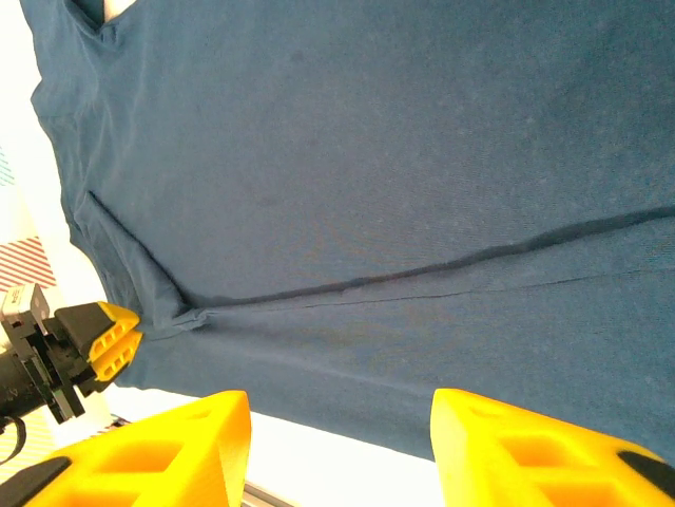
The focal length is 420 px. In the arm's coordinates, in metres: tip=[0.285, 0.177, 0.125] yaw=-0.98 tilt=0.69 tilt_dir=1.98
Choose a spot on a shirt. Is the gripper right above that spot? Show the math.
Shirt: at (369, 180)
Where the gripper would land: (507, 264)
Offset right in the image ~ -0.071 m
Offset up in the image ~ 0.030 m
Image right, in the arm's axes = (cos(yaw), sin(yaw)) = (cos(-0.98), sin(-0.98)) = (0.557, -0.830)
Image up, in the arm's axes = (-sin(yaw), cos(yaw)) = (0.830, 0.557)
Move = offset right * image right + offset up * image up = -0.071 * (0.557, -0.830) + 0.030 * (0.830, 0.557) = (-0.015, 0.076) m
New position = tip + move = (0.285, 0.177) + (-0.015, 0.076) = (0.270, 0.253) m
Length of the move = sqrt((-0.015)**2 + 0.076**2) = 0.077 m
Lined up (within 0.02 m)? 0.077 >= 0.02, so no
